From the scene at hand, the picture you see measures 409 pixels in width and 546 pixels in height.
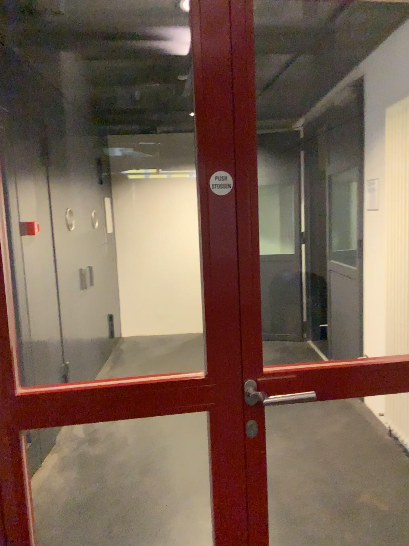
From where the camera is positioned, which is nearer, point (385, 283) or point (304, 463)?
point (304, 463)

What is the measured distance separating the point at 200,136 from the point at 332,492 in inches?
84.4

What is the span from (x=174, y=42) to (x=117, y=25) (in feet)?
1.21

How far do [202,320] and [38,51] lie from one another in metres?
2.35

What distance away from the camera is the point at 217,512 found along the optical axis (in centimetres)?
126

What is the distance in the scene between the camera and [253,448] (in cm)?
122

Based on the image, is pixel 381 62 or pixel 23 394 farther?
pixel 381 62

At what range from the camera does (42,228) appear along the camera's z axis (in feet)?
10.3

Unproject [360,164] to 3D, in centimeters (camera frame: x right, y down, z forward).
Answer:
(114, -75, 329)

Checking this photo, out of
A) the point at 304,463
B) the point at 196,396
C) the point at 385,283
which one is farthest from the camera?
the point at 385,283

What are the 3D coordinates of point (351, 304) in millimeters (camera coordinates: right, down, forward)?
(1226, 315, 3752)

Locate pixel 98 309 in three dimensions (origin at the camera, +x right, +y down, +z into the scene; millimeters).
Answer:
(-1070, 428, 4586)

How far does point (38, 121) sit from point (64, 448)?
2260 millimetres

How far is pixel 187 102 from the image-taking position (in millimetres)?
3514

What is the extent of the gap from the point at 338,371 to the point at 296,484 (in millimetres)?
1597

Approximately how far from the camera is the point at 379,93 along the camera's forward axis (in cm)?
289

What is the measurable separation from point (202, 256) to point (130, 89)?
9.63ft

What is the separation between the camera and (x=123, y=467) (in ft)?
9.19

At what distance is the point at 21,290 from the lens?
2.75m

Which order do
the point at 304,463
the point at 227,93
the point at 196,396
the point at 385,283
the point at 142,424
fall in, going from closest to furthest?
the point at 227,93 → the point at 196,396 → the point at 304,463 → the point at 385,283 → the point at 142,424

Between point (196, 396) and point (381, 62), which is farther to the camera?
point (381, 62)

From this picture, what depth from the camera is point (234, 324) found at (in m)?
1.16

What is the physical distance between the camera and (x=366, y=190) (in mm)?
3129
